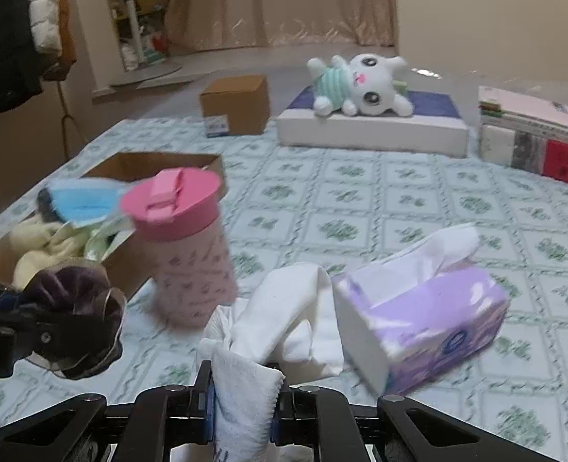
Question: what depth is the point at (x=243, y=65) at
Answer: 164.0 cm

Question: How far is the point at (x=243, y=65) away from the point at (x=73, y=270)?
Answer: 165.8 cm

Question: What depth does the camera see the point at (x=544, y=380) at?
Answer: 27.1 cm

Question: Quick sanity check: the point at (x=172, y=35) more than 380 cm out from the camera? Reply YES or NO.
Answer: NO

